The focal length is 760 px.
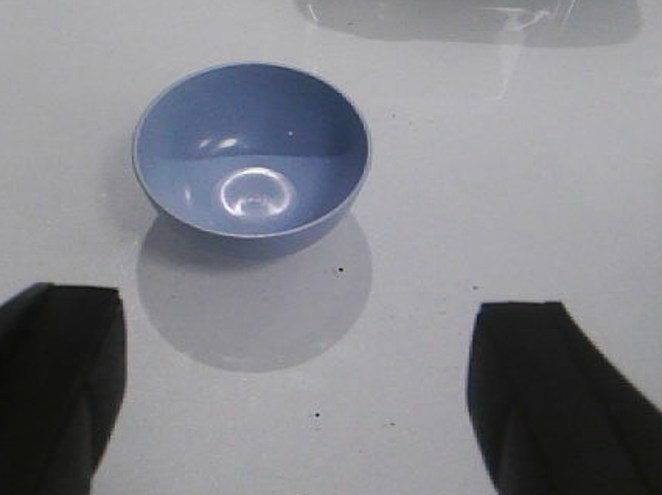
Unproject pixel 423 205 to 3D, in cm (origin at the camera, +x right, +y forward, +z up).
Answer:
(5.8, 47.5, 2.6)

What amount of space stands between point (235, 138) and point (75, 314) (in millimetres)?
381

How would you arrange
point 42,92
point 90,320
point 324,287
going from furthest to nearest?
point 42,92
point 324,287
point 90,320

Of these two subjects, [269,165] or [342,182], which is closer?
[342,182]

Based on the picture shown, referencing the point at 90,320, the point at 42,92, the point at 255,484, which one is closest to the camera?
the point at 90,320

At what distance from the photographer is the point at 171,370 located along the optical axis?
15.92 inches

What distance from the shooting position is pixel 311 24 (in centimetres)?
57.1

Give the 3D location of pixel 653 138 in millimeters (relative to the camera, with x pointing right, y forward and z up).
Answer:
(217, 518, 74)

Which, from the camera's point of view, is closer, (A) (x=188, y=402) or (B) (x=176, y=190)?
(A) (x=188, y=402)

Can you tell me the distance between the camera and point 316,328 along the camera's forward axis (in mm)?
423

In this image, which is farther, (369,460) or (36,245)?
(36,245)

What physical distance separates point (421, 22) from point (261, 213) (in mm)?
224

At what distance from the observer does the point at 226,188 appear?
1.528ft

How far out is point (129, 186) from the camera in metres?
0.47

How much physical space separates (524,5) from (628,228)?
0.22 metres

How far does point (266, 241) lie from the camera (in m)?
0.39

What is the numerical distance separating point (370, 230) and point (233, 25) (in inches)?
8.39

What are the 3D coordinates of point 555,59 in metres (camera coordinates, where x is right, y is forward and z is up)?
(0.167, 0.561, 0.139)

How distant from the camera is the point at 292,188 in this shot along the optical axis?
0.47m

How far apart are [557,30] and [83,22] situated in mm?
362

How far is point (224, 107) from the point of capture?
46.7 centimetres

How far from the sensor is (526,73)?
0.55 m

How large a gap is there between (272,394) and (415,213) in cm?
14.6
